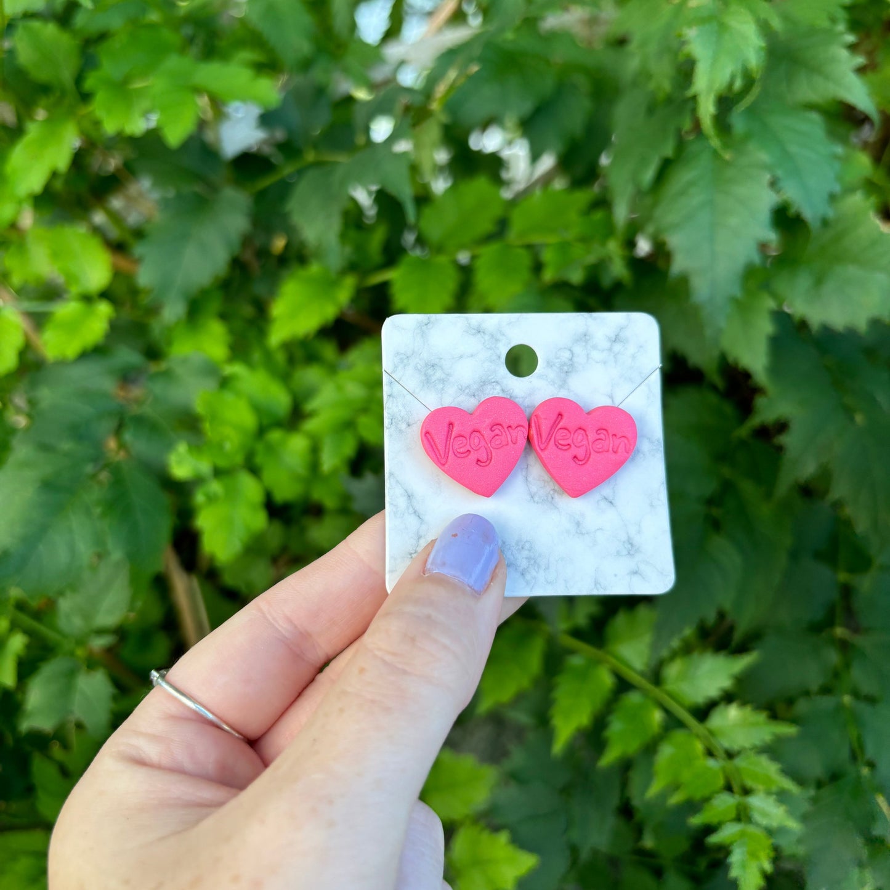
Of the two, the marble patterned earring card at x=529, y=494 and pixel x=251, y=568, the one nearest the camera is the marble patterned earring card at x=529, y=494.
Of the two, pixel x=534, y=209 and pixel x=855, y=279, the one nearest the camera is pixel x=855, y=279.
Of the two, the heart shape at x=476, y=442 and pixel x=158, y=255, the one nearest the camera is the heart shape at x=476, y=442.
